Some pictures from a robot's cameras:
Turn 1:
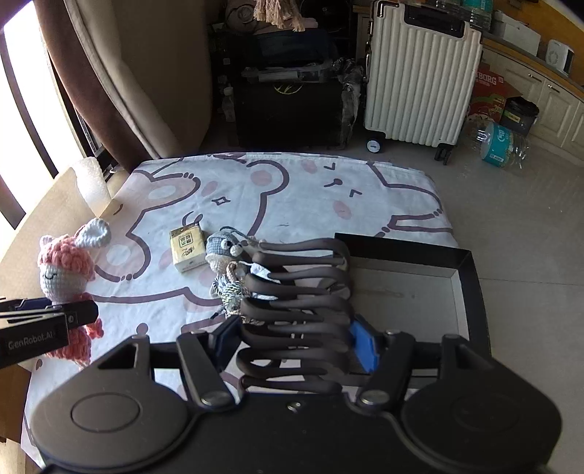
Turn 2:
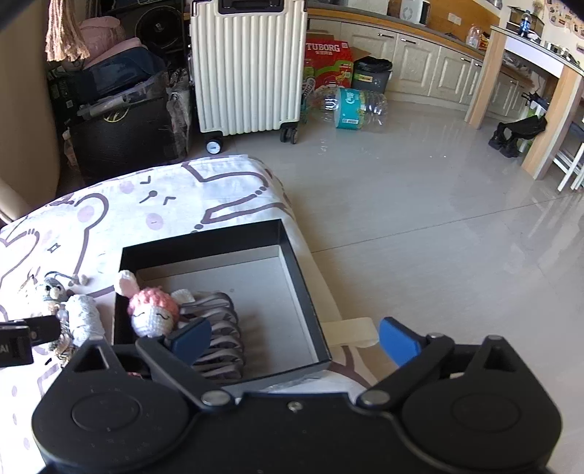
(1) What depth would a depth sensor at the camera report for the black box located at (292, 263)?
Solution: 11.6 inches.
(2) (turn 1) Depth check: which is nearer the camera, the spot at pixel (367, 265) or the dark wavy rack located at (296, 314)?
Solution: The dark wavy rack located at (296, 314).
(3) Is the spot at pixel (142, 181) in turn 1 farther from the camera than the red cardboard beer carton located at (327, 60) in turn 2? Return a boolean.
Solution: False
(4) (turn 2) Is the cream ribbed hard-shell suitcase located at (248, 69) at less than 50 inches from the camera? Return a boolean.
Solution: True
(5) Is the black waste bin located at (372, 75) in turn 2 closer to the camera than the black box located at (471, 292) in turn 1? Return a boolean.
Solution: False
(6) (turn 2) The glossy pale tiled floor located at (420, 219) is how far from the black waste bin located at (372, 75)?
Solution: 30.6 inches.
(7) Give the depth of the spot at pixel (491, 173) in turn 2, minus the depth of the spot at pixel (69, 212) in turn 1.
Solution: 22.5 inches.
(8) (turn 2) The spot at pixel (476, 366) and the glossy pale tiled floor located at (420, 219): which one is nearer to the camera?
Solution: The spot at pixel (476, 366).
